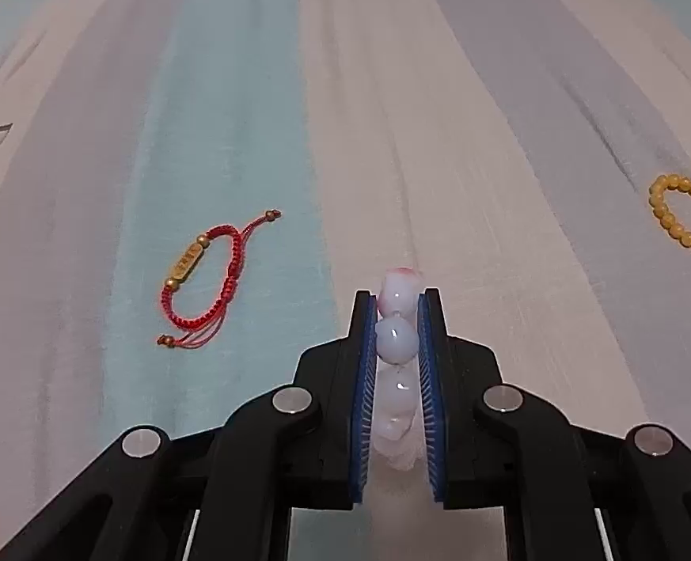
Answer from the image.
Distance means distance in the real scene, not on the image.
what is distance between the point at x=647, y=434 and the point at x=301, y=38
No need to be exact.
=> 453 mm
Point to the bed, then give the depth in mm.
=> x=400, y=31, 422 mm
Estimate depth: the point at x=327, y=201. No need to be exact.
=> 308 mm
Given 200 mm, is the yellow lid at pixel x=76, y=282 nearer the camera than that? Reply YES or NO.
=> No yellow lid in this image
